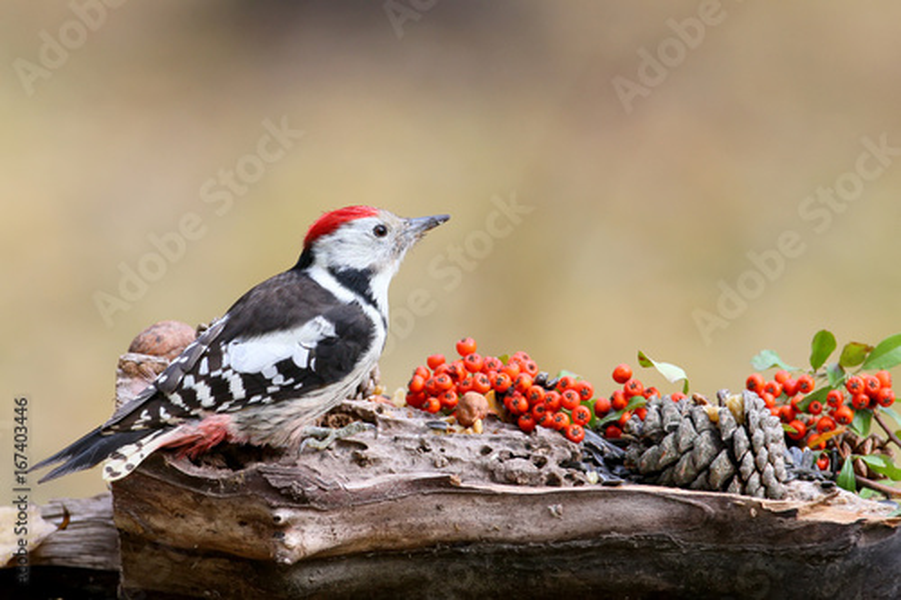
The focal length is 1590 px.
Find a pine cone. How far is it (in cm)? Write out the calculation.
Position in the image: (710, 445)
Opposite edges: (626, 431), (782, 454)
Apparent size = √((782 - 626)² + (454 - 431)²) = 158 px
Actual size ≈ 6.5 cm
Distance = focal length × actual size / apparent size = 1590 × 6.5 / 158 = 65.4 cm
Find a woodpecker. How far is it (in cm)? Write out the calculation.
Position in the image: (267, 354)
Opposite edges: (40, 480), (447, 217)
Apparent size = √((447 - 40)² + (480 - 217)²) = 485 px
Actual size ≈ 20.6 cm
Distance = focal length × actual size / apparent size = 1590 × 20.6 / 485 = 67.5 cm
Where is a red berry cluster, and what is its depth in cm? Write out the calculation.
Position in the image: (507, 386)
Opposite edges: (415, 372), (590, 408)
Apparent size = √((590 - 415)² + (408 - 372)²) = 179 px
Actual size ≈ 8.1 cm
Distance = focal length × actual size / apparent size = 1590 × 8.1 / 179 = 71.9 cm
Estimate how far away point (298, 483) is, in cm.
63.8
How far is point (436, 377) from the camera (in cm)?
72.4
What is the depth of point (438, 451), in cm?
67.3
